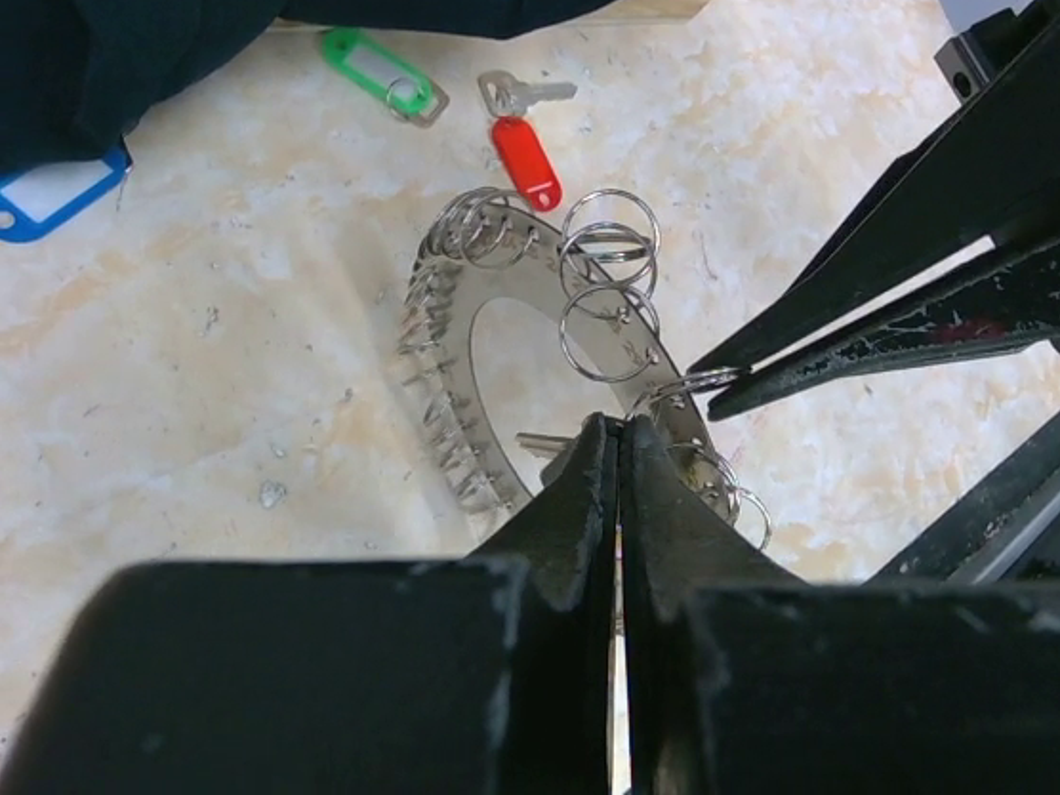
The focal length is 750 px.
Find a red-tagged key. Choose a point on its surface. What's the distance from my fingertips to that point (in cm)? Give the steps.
Where the fingertips would meet: pixel (622, 434), depth: about 14.9 cm
Red-tagged key: pixel (521, 151), depth: about 34.7 cm
Forward = object depth - fingertip depth = 34.7 - 14.9 = 19.8 cm
Right of the fingertips: about -4.6 cm
Down from the fingertips: about -10.6 cm
Distance = sqrt(forward^2 + right^2 + down^2) = sqrt(19.8^2 + (-4.6)^2 + (-10.6)^2) = 22.9 cm
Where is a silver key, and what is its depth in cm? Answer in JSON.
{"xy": [508, 98], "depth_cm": 35.2}
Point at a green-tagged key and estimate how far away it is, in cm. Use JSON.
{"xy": [389, 79], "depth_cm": 32.3}
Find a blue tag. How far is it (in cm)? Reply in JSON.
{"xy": [39, 199], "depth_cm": 24.6}
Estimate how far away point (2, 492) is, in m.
0.223
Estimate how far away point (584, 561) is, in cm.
7.9
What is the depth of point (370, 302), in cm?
29.6
